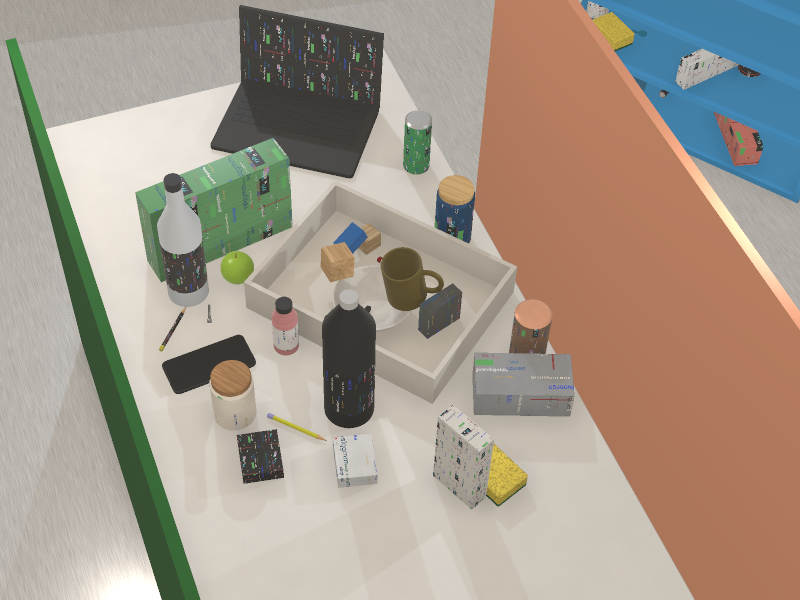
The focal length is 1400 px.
Query: Which of these two is further from the camera: the spot at pixel (477, 493), the can near (417, 142)?
Result: The can near (417, 142).
Query: What is the Euclidean distance between the box near (462, 456) and the bottle near (285, 327) (meters)? No need to be exact.
Result: 0.4 m.
Query: Work out which of the spot at pixel (584, 378) and the cube near (371, 239) is closer to the camera.
Result: The cube near (371, 239).
Query: distance from camera to the box near (462, 456) (meters)? No need to be exact.
Result: 2.3 m.
Query: The bottle near (285, 327): less than 5 m from camera?
Result: Yes.
Query: Is the spot at pixel (712, 175) or is the spot at pixel (178, 377) the farther one from the camera?
Result: The spot at pixel (712, 175).
Query: How far back from the lens is the spot at pixel (632, 291) (meters)? No need to be exact.
Result: 2.8 m.
Query: What distance separates the spot at pixel (346, 125) from the camera (meters)? No need to be exact.
Result: 2.9 m.
